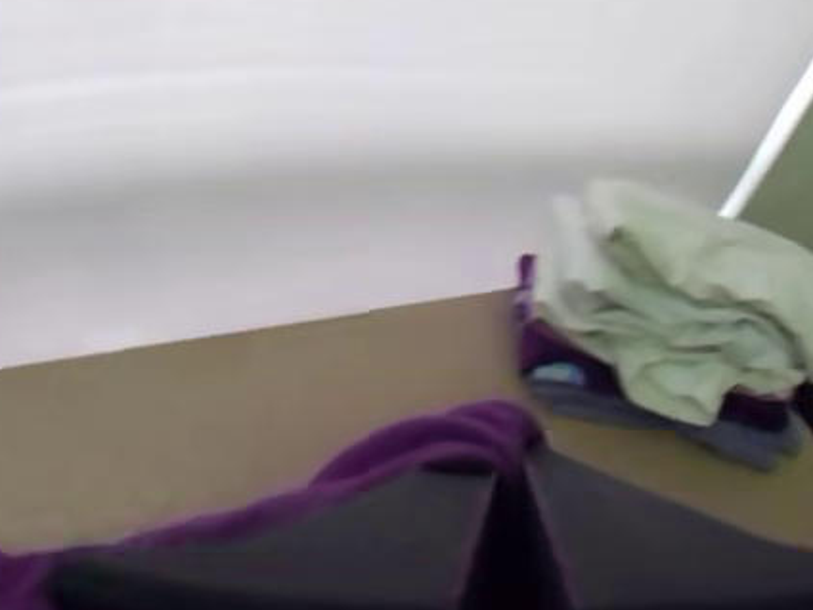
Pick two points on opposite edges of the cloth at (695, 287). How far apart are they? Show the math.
Actual size: about 21.6 cm
Edge pixels: (652, 409), (721, 216)
Size in the image = sqrt((721 - 652)^2 + (409 - 216)^2) = 205 px
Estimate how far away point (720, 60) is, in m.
0.819
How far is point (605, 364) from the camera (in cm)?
65.3
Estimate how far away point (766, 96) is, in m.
0.946
